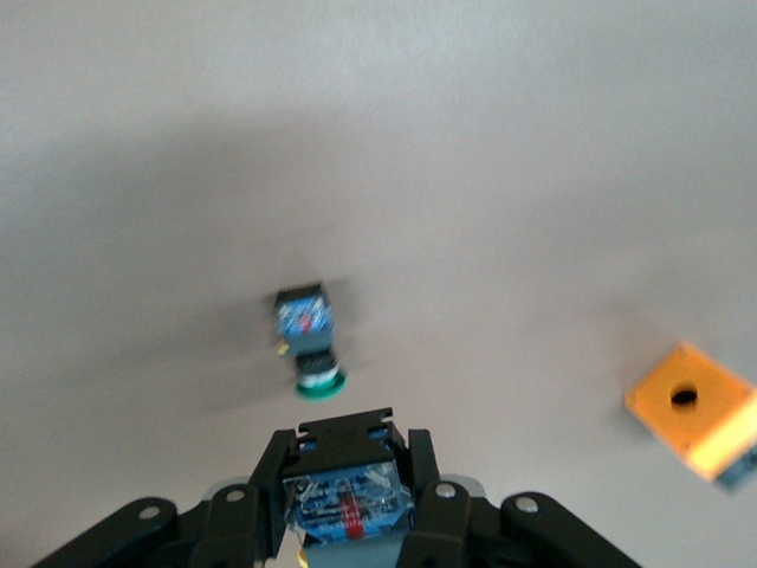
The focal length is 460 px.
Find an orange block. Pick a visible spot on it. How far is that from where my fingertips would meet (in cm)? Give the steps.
Where the fingertips would meet: pixel (350, 452), depth ≈ 16.4 cm
Orange block: pixel (694, 405), depth ≈ 35.9 cm
Forward = object depth − fingertip depth = 35.9 − 16.4 = 19.5 cm
Right of the fingertips ≈ 25.9 cm
Down from the fingertips ≈ 3.5 cm
Total distance = √(forward² + right² + down²) = √(19.5² + 25.9² + 3.5²) = 32.6 cm
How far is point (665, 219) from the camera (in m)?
0.347
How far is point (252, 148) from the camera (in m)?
0.289
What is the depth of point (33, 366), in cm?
32.5
